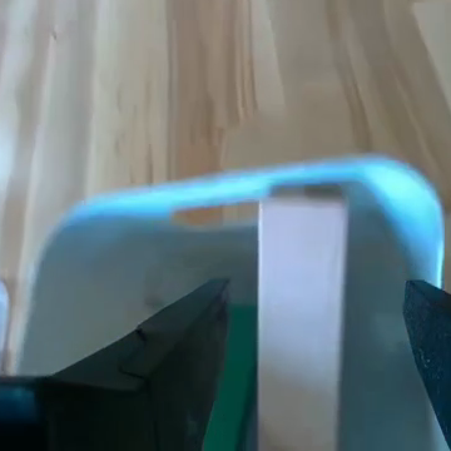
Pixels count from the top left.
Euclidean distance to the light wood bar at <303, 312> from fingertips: 0.008 meters.
